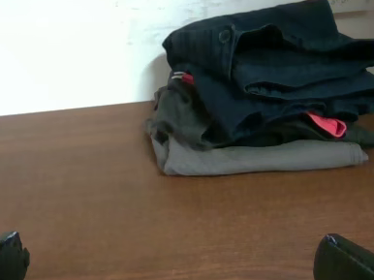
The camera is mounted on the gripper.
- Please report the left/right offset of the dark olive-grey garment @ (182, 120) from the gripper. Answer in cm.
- 1.4 cm right
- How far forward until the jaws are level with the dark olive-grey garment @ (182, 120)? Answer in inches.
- 12.0 in
